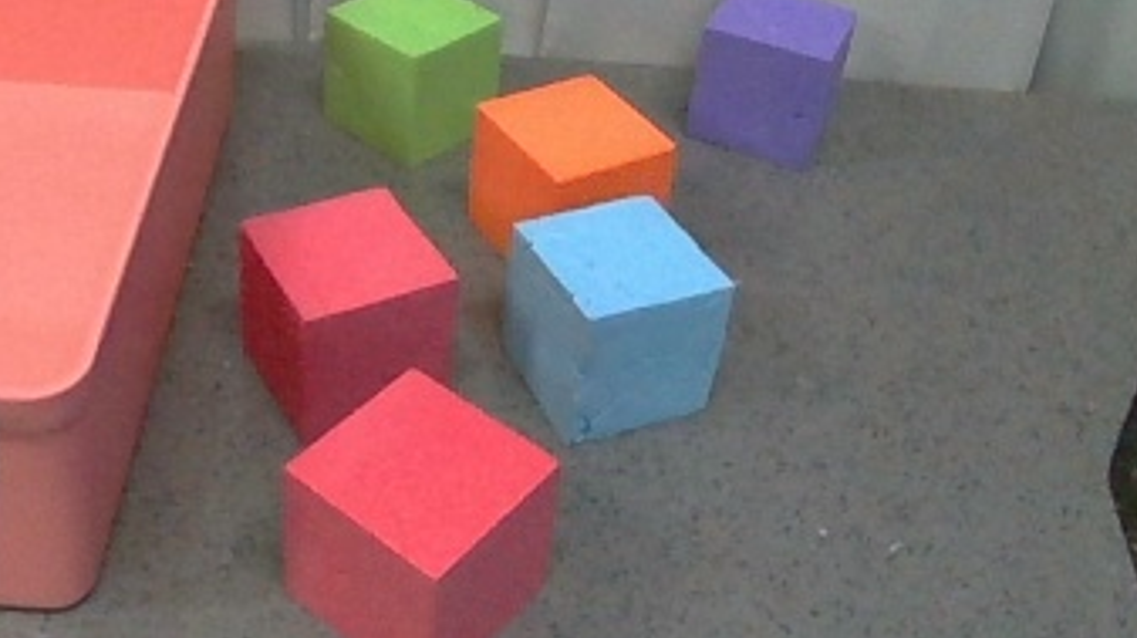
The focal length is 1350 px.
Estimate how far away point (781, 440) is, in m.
0.50
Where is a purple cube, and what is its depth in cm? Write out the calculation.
Position in the image: (774, 48)
Edge pixels: (701, 56), (838, 92)
Span in the image = sqrt((838 - 701)**2 + (92 - 56)**2) = 142 px
True span ~ 6.6 cm
Depth = focal length * true span / span in the image = 1350 * 6.6 / 142 = 62.7 cm
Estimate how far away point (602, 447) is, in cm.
49.1
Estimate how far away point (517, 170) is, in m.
0.55
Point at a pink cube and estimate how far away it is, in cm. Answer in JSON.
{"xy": [423, 504], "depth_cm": 38.5}
